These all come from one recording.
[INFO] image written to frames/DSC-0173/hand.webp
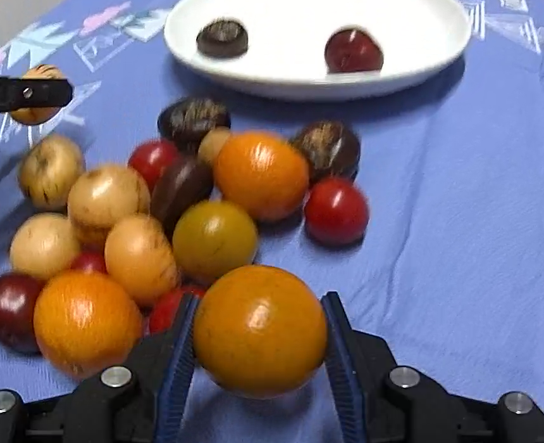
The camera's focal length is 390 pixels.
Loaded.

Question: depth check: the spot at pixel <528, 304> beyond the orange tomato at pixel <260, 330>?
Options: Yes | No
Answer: Yes

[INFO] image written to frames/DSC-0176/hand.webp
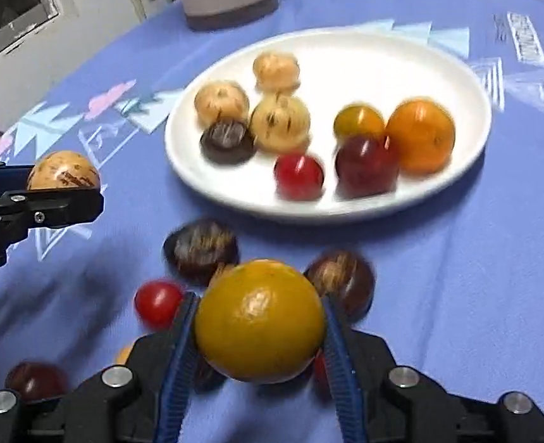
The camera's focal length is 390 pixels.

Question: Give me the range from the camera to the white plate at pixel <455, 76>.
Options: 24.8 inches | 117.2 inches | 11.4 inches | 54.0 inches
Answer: 11.4 inches

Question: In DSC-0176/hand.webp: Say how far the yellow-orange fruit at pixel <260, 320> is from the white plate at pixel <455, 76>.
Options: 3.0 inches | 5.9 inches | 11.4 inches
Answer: 11.4 inches

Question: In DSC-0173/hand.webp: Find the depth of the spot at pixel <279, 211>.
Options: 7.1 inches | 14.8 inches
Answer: 7.1 inches

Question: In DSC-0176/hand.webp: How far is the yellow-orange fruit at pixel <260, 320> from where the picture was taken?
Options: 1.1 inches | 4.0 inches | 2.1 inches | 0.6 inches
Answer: 4.0 inches

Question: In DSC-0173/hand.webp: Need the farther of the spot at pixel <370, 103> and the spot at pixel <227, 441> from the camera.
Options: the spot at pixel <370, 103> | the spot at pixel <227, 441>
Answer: the spot at pixel <370, 103>

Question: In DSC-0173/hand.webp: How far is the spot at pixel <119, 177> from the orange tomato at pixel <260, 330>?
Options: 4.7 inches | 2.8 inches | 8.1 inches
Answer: 4.7 inches

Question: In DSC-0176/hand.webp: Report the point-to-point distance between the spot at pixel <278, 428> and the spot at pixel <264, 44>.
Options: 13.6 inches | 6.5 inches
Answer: 13.6 inches

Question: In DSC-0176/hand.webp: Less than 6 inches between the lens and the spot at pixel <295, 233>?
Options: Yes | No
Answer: No

